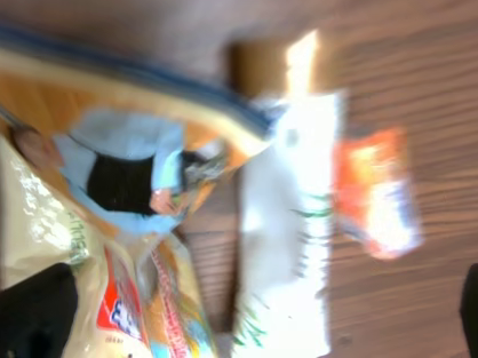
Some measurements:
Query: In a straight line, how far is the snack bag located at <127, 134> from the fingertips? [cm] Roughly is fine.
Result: Around 8 centimetres, I'd say.
